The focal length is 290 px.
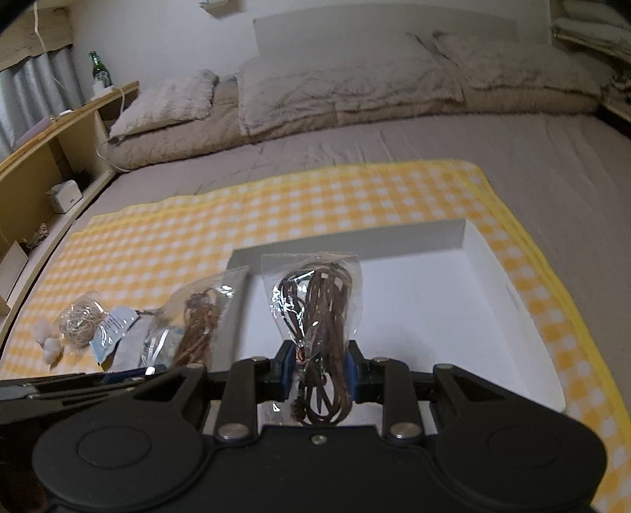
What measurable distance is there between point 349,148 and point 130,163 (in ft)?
2.451

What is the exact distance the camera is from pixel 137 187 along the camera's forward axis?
0.725 m

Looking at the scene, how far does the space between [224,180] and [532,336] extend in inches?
26.36

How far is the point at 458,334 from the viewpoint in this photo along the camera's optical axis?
0.291 meters

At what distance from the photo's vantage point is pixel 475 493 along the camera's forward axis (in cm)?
3.4

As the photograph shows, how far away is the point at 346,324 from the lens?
133 mm

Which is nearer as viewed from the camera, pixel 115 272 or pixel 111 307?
pixel 111 307

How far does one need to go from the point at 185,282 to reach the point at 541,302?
50.6 centimetres

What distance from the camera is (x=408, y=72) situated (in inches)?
28.48

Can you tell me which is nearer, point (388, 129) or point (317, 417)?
point (317, 417)

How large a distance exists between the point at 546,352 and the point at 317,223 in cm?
37.0

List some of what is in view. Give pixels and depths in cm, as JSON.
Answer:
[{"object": "white tray", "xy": [493, 292], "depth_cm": 29.9}]

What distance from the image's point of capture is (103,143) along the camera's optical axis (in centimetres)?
76.2

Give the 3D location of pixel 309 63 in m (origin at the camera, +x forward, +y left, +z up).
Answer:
(0.779, 0.042, 0.690)

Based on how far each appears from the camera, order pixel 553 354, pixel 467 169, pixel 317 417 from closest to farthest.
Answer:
pixel 317 417, pixel 553 354, pixel 467 169

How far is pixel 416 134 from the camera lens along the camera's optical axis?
2.218 feet

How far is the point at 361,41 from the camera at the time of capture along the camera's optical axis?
799 mm

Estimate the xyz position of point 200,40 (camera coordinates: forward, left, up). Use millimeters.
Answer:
(828, 495, 948)
